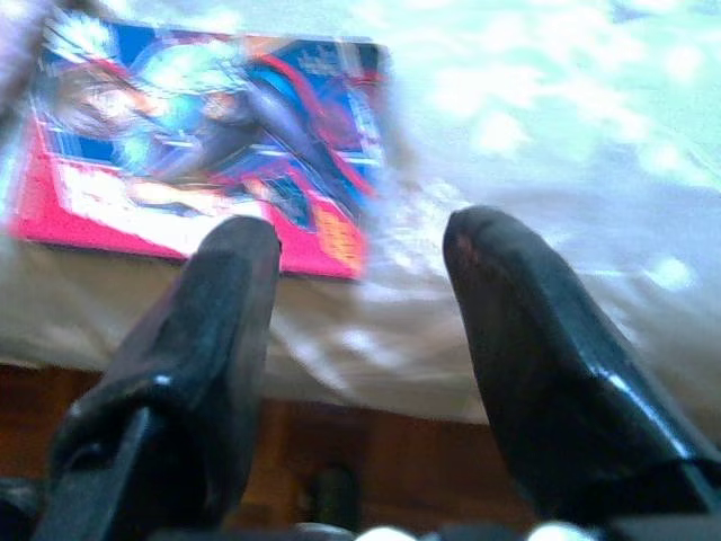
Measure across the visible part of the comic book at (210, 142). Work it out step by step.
True size ≈ 22.1 cm
Edge pixels: (32, 121), (381, 163)
Size in pixels = √((381 - 32)² + (163 - 121)²) = 352 px
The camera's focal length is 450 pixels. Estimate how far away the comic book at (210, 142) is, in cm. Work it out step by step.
Distance from the camera = focal length · true size / size in pixels = 450 · 22.1 / 352 = 28.3 cm
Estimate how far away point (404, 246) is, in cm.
28.3
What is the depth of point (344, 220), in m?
0.276
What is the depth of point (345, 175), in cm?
27.8
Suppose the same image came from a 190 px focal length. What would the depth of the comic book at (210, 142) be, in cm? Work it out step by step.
Distance from the camera = focal length · true size / size in pixels = 190 · 22.1 / 352 = 11.9 cm
